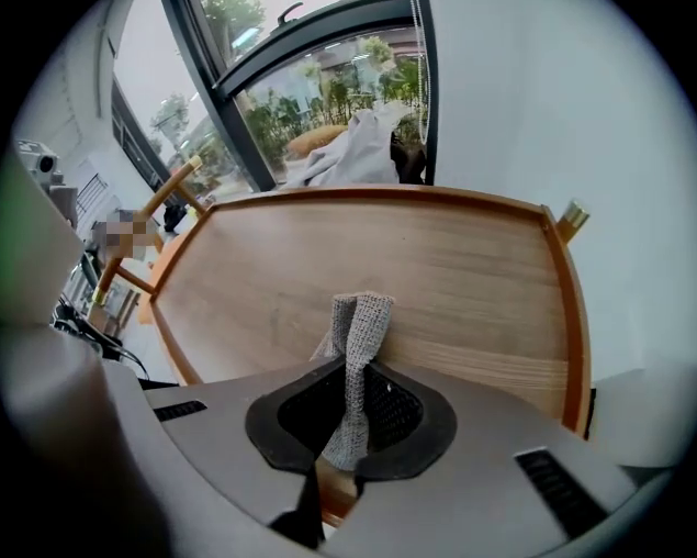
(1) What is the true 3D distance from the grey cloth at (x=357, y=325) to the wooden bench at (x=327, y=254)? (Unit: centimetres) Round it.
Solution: 9
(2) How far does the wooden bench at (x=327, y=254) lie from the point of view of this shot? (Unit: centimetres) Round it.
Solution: 17
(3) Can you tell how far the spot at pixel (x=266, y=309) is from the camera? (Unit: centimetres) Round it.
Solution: 15
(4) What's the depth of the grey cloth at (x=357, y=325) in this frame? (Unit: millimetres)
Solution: 100
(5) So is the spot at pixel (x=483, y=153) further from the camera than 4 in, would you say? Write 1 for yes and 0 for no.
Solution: 1
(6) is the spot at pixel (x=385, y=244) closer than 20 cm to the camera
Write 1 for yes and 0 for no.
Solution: 1
